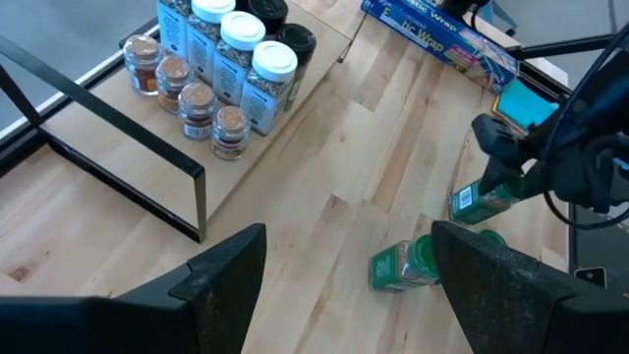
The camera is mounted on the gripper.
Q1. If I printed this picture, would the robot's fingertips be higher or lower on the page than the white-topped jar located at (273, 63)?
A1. lower

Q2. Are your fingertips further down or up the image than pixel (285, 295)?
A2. up

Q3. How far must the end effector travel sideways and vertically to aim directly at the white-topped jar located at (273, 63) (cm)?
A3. 5 to the left, 6 up

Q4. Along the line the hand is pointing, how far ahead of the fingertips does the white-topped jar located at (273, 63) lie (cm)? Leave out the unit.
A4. 24

